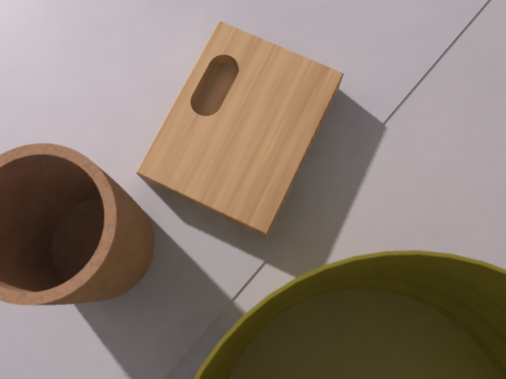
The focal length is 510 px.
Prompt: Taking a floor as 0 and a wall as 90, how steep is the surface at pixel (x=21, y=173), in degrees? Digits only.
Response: 90

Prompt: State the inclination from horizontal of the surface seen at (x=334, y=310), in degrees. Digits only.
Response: 0

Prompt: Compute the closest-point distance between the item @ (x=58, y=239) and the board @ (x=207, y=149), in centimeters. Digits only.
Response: 1.0

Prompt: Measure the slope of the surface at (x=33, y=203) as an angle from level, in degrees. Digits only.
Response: 89

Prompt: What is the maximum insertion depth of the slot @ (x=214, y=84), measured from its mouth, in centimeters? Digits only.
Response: 0.9

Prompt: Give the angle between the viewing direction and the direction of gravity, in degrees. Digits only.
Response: 13

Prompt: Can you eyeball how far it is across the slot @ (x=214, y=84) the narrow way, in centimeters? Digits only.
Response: 1.5

